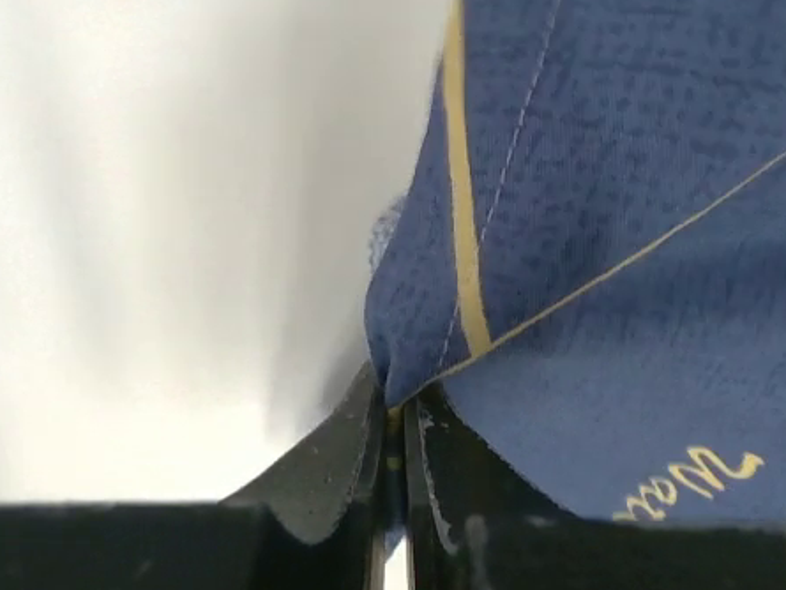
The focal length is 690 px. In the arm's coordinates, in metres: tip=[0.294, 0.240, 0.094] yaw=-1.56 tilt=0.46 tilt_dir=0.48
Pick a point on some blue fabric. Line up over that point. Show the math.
Blue fabric: at (680, 2)
Where the gripper would land: (458, 221)
Gap right in the picture ≈ 0.056 m
Gap up in the picture ≈ 0.068 m
Picture right, in the arm's axes = (cos(yaw), sin(yaw)) = (cos(-1.56), sin(-1.56)) = (0.011, -1.000)
Picture up, in the arm's axes = (-sin(yaw), cos(yaw)) = (1.000, 0.011)
Move = gap right × picture right + gap up × picture up = 0.056 × (0.011, -1.000) + 0.068 × (1.000, 0.011) = (0.069, -0.055) m
New position = tip + move = (0.294, 0.240) + (0.069, -0.055) = (0.363, 0.185) m
Distance to move = √(0.069² + (-0.055)²) = 0.088 m
Already lined up (within 0.02 m)? 0.088 ≥ 0.02, so no
